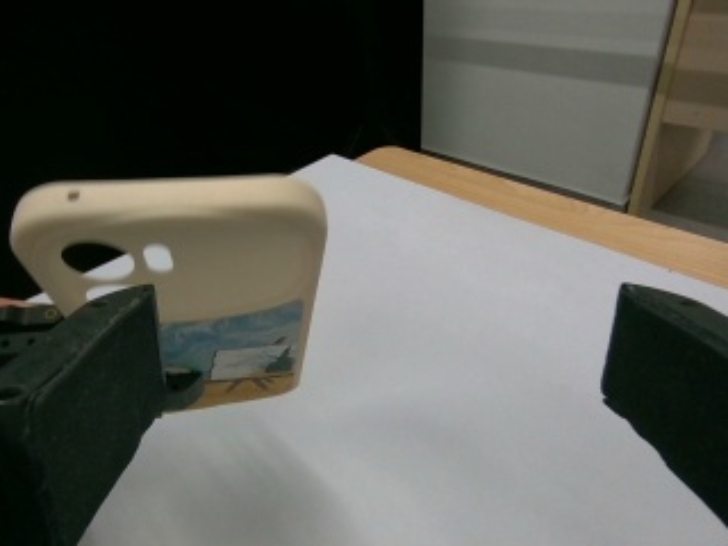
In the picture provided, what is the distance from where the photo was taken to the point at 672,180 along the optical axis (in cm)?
165.4

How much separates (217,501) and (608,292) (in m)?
0.313

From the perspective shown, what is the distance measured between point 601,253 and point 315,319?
9.70 inches

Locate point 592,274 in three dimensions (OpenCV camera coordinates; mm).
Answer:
(182, 1, 405)

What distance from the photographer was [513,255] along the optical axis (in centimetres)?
43.5

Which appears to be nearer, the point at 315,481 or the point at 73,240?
the point at 73,240

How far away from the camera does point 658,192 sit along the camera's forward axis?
5.242 ft

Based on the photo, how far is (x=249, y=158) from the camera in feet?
4.848

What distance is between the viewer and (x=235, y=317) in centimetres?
16.8

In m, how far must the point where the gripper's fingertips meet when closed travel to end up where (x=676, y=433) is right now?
0.060

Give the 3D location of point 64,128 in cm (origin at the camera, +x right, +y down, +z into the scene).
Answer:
(-67.1, -32.4, 106.8)

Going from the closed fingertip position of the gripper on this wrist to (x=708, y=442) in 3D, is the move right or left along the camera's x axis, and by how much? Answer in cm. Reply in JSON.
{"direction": "right", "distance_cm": 4.7}

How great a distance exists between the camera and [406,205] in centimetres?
52.4

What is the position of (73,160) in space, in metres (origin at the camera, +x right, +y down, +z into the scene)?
(-0.670, -0.260, 1.102)

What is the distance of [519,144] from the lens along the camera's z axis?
5.418 feet

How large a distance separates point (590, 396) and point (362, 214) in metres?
0.284

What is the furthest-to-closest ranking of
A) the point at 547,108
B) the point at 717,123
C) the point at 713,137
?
the point at 713,137 > the point at 547,108 > the point at 717,123

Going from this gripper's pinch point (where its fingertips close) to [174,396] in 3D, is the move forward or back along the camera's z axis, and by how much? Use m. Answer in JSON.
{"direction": "forward", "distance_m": 0.090}

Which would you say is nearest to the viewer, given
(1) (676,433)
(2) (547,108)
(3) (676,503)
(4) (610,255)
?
(1) (676,433)

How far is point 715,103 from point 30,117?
158.4 centimetres

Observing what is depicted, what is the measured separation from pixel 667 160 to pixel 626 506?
61.09 inches

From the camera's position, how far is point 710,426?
2.90 inches

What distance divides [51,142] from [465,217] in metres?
1.001

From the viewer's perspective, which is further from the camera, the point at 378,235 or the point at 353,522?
the point at 378,235

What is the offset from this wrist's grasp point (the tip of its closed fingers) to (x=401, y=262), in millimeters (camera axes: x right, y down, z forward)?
(30, -15, 331)

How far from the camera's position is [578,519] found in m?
0.252

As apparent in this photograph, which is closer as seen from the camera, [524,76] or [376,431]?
[376,431]
